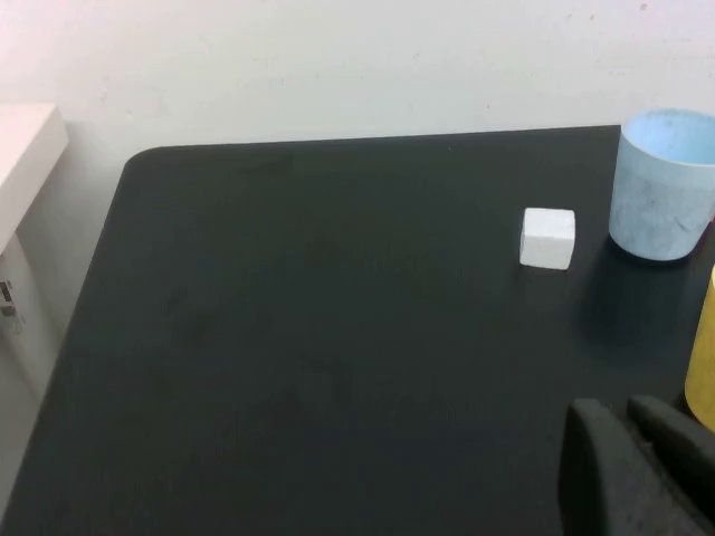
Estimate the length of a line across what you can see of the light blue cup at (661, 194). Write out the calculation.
Physical size ≈ 10.7 cm
Edges: (661, 109), (661, 260)
Apparent size = 260 − 109 = 151 px
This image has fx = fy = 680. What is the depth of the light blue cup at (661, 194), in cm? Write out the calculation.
Depth = focal length × physical size / apparent size = 680 × 10.7 / 151 = 48.2 cm
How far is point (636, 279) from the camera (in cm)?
47.7
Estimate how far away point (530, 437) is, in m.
0.377
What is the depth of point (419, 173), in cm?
59.5
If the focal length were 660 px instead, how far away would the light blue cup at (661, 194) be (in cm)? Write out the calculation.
Depth = focal length × physical size / apparent size = 660 × 10.7 / 151 = 46.8 cm
